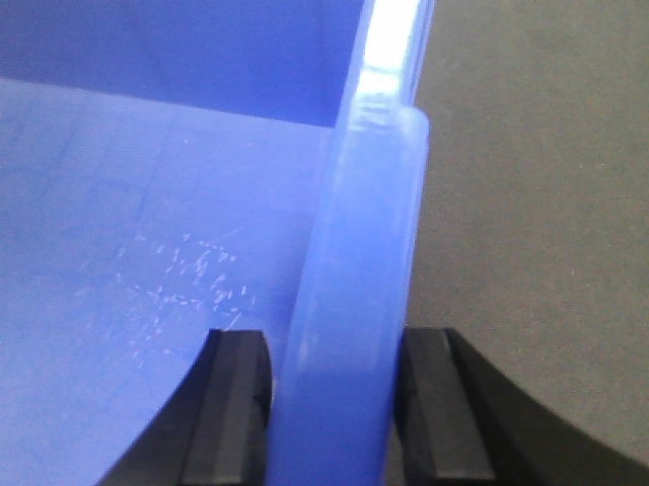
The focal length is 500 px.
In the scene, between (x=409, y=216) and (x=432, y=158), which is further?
(x=432, y=158)

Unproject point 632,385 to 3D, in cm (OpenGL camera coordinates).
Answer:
(24.2, -12.5, -39.7)

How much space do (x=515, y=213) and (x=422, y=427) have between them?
0.427 m

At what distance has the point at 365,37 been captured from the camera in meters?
0.133

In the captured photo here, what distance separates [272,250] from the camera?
28.8 centimetres

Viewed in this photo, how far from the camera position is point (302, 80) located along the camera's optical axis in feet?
0.886

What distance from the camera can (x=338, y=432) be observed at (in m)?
0.096

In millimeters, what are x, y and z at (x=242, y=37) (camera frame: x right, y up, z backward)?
(-40, 94, -254)

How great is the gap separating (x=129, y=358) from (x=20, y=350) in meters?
0.056

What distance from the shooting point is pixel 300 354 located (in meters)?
0.097

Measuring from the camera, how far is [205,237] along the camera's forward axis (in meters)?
0.283

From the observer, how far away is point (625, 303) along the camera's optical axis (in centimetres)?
42.8

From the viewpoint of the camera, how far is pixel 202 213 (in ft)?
0.945

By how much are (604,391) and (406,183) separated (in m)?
0.377

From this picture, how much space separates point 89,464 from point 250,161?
179mm

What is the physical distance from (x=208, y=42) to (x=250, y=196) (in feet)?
0.284

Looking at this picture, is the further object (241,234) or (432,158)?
(432,158)

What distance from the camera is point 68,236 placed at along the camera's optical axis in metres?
0.286

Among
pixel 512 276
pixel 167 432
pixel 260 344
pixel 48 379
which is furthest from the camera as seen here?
pixel 512 276

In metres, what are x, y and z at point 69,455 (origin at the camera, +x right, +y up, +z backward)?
(-0.122, -0.112, -0.247)

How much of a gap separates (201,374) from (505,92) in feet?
1.769

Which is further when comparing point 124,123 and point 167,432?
point 124,123

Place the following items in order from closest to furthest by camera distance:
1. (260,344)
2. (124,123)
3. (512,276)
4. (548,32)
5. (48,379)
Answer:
(260,344)
(48,379)
(124,123)
(512,276)
(548,32)
